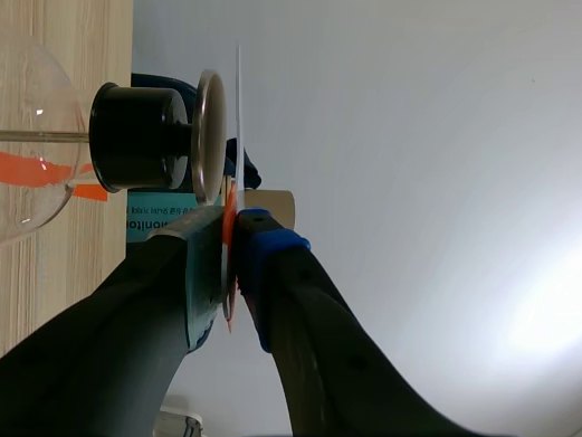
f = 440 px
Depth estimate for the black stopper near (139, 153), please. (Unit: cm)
~14 cm

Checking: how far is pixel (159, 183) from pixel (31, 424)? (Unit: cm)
~11 cm

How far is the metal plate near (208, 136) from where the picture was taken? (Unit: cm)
~15 cm

